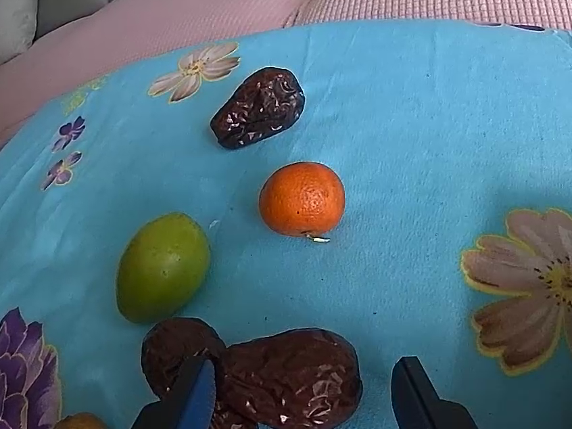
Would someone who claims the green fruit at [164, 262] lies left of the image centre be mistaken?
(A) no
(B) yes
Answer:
(A)
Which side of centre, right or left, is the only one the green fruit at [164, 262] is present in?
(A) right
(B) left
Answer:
(B)
